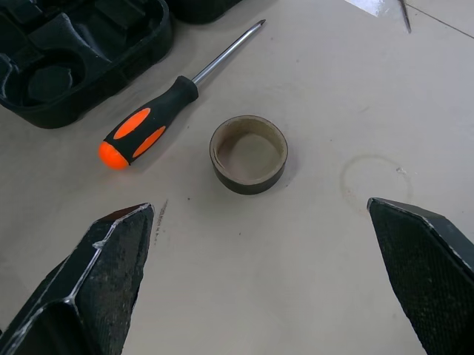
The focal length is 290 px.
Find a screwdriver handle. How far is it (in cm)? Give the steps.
Position in the image: (141, 129)
Edges: (104, 162), (193, 83)
Apparent span = sqrt((193 - 104)**2 + (162 - 83)**2) = 119 px
Real span ~ 8.6 cm
Distance from the camera = focal length * real span / apparent span = 290 * 8.6 / 119 = 21.0 cm
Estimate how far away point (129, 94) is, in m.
0.229
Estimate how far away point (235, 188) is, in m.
0.191
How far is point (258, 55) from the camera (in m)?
0.237
